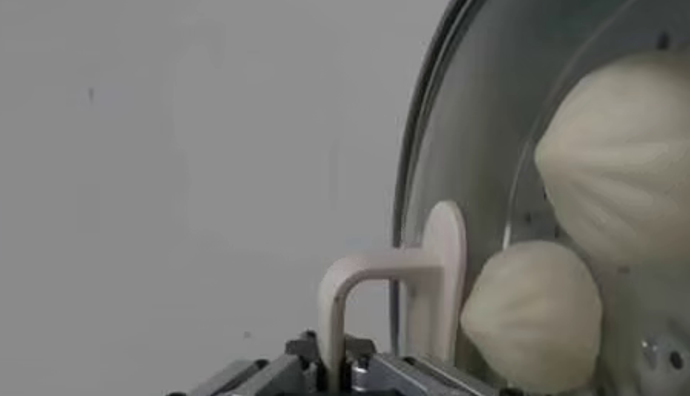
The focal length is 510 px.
1. Can you measure the steamer located at x=458, y=123 to point x=192, y=108?
Point x=192, y=108 lies at a distance from the steamer located at x=458, y=123 of about 27.4 cm.
2. Please tell me whether the steamer located at x=458, y=123 or point x=240, y=243 is farther from the camera.
Comparing the steamer located at x=458, y=123 with point x=240, y=243, the object at greater depth is point x=240, y=243.
3. Give the 3D distance separating point x=369, y=37 and point x=286, y=40.
As the crow flies, point x=369, y=37 to point x=286, y=40 is 7.5 cm.
4. nearer the camera? point x=99, y=307 or point x=613, y=126
Depth-wise, of point x=99, y=307 and point x=613, y=126, the nearer is point x=613, y=126.
